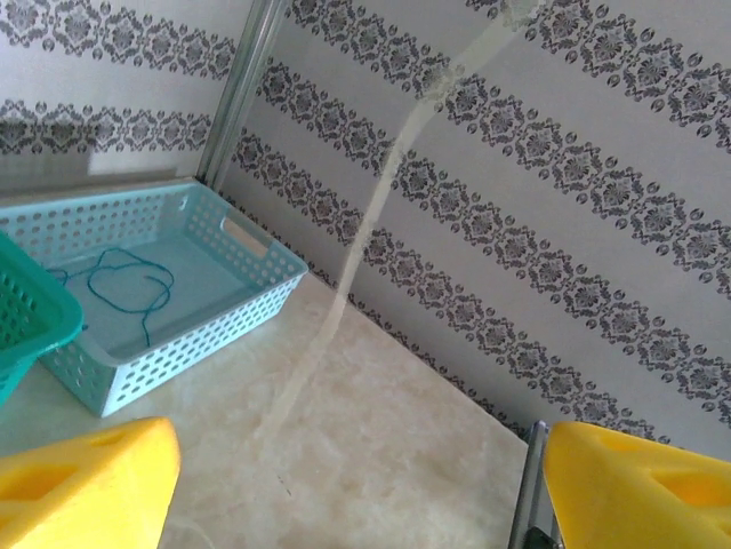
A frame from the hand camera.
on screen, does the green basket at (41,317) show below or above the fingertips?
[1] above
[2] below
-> 1
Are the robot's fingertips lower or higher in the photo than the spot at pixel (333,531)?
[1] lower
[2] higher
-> 2
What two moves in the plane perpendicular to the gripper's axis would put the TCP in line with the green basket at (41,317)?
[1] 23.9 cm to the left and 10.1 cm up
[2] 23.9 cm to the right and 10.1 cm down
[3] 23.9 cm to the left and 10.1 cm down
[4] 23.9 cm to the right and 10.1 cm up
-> 3
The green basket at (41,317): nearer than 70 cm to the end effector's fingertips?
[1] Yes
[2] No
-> 1
